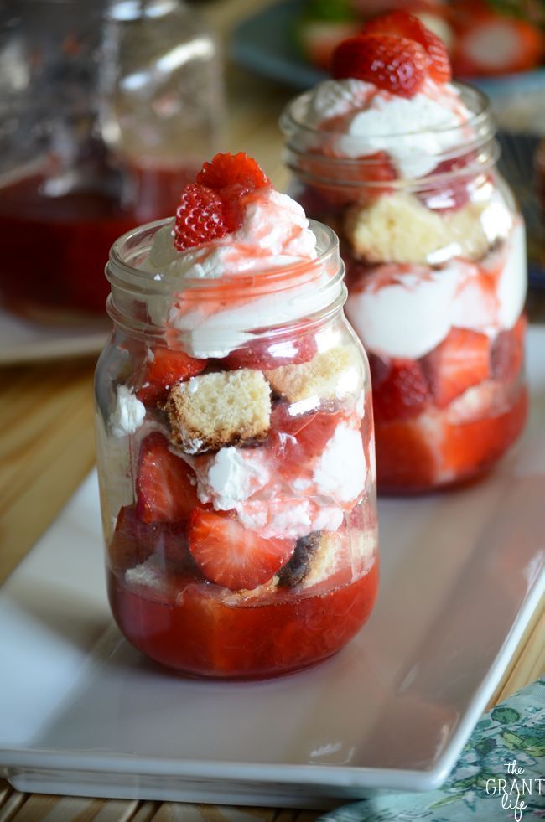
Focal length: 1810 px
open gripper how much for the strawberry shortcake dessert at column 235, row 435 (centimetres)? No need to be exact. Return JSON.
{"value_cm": 8}
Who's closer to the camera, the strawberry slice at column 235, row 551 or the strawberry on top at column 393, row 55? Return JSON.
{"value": "strawberry slice"}
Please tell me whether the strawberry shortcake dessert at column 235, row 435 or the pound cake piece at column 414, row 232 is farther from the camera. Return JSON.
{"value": "pound cake piece"}
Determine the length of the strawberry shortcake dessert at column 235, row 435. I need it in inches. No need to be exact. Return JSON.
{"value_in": 6}
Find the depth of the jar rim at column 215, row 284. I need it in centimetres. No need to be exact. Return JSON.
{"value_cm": 52}
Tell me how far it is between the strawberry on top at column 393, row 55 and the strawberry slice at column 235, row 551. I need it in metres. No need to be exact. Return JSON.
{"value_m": 0.20}
